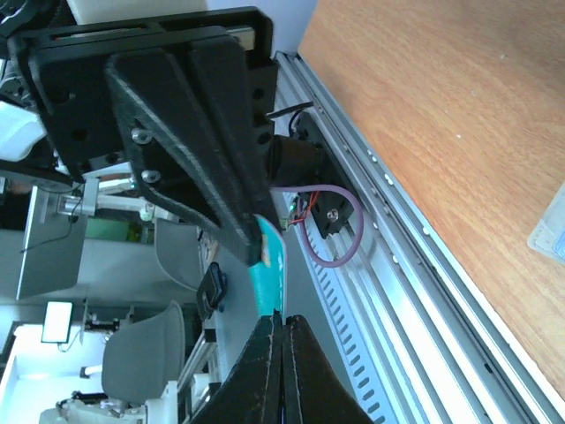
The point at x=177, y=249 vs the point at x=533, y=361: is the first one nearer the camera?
no
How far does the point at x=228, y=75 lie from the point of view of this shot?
4.8 in
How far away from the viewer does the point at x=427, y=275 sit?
11.4 in
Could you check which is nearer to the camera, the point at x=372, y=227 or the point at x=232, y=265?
the point at x=372, y=227
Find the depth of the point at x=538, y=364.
8.0 in
